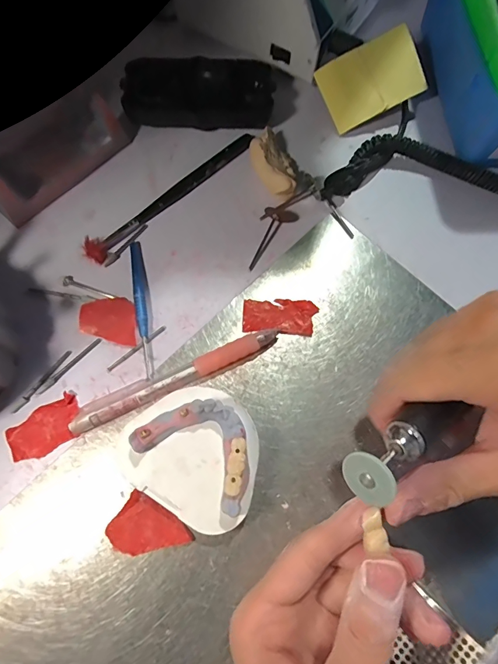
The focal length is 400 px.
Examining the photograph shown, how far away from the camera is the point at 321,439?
24.1cm

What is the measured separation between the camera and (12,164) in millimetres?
287

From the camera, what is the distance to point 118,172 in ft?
0.982

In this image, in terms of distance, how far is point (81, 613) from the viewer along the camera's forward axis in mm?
210

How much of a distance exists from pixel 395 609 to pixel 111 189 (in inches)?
11.76

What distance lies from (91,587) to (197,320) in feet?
0.529

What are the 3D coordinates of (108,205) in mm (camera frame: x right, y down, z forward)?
(-103, -93, 292)

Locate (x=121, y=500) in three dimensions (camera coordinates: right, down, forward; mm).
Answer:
(-72, 95, 226)

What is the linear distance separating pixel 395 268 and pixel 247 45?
0.219m

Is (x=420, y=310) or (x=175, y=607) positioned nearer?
(x=175, y=607)

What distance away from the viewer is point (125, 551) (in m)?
0.218

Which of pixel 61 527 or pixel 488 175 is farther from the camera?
pixel 488 175

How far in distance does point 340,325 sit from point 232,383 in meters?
0.080

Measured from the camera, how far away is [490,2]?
0.808 feet

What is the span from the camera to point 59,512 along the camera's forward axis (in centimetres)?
22.6

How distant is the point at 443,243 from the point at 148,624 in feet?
0.991

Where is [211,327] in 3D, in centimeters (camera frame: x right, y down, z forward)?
(-2.5, -0.3, 26.3)

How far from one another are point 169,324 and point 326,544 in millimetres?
158

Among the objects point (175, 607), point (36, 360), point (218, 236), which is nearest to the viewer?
point (175, 607)

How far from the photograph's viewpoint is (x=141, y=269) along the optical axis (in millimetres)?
272

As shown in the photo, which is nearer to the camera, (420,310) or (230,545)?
(230,545)

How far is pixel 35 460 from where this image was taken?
9.25 inches

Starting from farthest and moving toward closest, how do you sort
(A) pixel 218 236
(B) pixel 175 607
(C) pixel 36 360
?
(A) pixel 218 236, (C) pixel 36 360, (B) pixel 175 607
